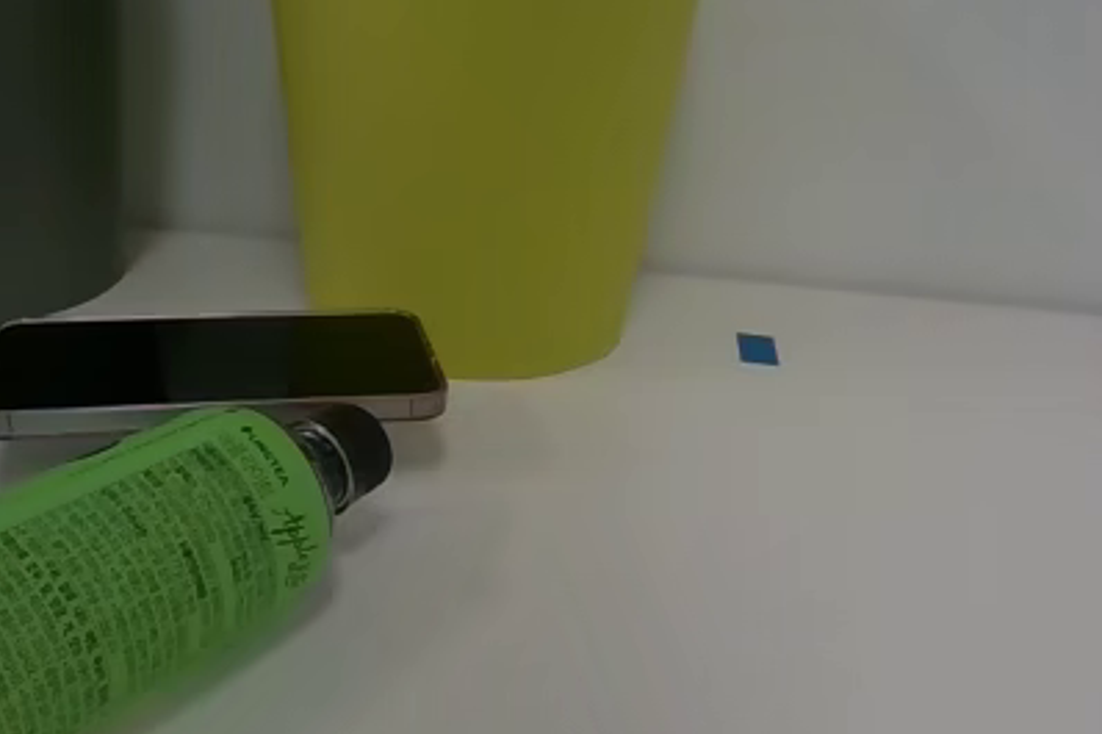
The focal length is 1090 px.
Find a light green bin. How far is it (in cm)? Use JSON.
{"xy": [485, 76], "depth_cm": 41.2}
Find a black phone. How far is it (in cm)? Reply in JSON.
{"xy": [203, 369], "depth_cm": 38.9}
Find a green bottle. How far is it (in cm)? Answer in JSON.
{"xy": [81, 599], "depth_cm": 25.0}
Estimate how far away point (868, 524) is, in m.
0.40
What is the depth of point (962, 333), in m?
0.58
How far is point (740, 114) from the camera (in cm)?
58.7
